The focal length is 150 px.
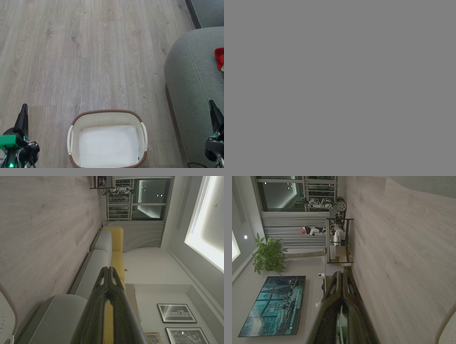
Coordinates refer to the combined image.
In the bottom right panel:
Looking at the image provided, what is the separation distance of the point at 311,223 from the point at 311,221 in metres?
0.023

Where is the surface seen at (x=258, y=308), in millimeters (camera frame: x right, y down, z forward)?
(-1280, 735, 2213)

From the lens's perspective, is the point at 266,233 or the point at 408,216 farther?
the point at 266,233

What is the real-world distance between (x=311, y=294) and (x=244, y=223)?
9.177ft

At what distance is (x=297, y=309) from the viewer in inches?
86.32

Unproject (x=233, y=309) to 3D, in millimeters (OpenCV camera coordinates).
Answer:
(-1744, 775, 2292)

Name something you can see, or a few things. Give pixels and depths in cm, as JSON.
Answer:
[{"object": "plant", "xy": [268, 256], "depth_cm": 315.3}, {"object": "television", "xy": [275, 305], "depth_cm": 226.2}]

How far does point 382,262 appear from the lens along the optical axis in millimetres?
1280

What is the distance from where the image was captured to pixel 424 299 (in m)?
0.756

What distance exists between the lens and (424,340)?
778mm

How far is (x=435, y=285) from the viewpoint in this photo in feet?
2.199

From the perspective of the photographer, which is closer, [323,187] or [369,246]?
[369,246]

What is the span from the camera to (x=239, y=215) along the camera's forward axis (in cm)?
347.7

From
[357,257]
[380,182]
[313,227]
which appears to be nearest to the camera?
[380,182]

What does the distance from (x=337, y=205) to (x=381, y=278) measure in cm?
220.6

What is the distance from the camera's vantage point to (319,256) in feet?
10.270

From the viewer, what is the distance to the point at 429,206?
2.202 feet

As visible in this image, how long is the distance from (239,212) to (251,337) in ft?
9.788
